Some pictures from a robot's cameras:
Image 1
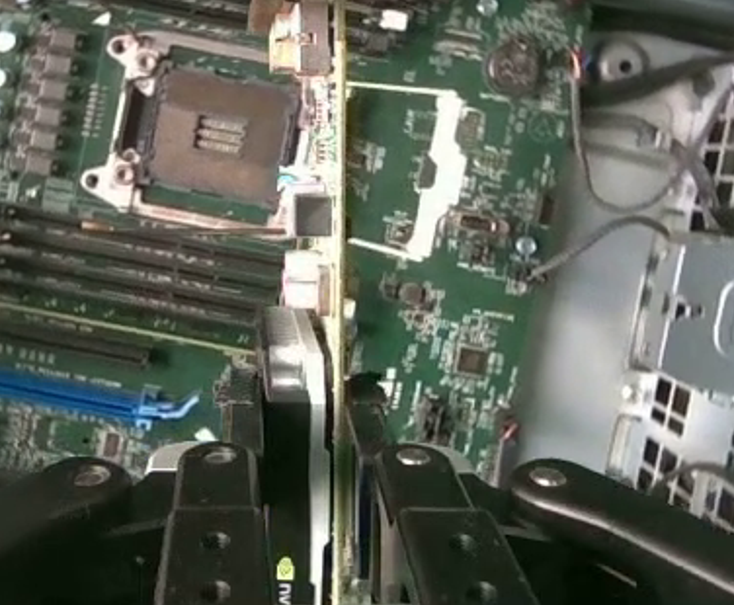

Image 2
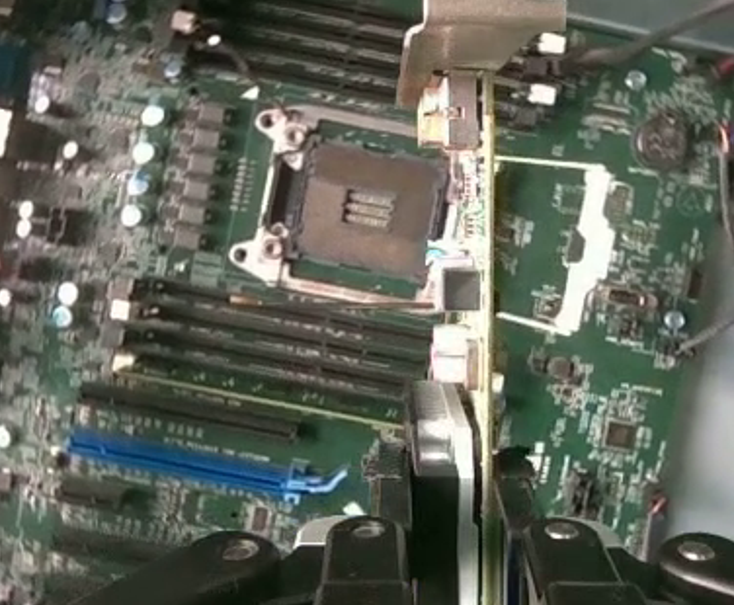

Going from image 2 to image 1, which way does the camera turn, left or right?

right

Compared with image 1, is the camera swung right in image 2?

no

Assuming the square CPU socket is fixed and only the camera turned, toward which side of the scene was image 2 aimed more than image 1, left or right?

left

